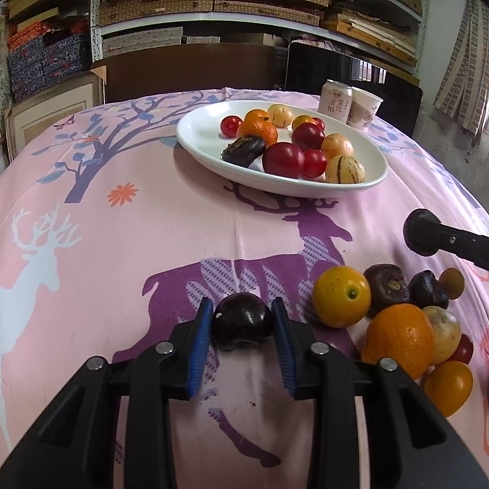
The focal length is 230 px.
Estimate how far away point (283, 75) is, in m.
0.91
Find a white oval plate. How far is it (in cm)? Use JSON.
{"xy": [201, 138], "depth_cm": 25.8}
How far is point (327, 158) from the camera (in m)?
0.23
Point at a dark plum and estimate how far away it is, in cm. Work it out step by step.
Position in the image: (241, 318)
Edges: (235, 293), (245, 343)
Apparent size = √((245 - 235)² + (343 - 293)²) = 51 px
True size ≈ 2.6 cm
Distance = focal length · true size / apparent size = 230 · 2.6 / 51 = 11.7 cm
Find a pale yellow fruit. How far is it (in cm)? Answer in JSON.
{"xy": [341, 169], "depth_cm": 18.7}
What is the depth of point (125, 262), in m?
0.15
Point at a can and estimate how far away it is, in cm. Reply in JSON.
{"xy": [337, 96], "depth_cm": 34.0}
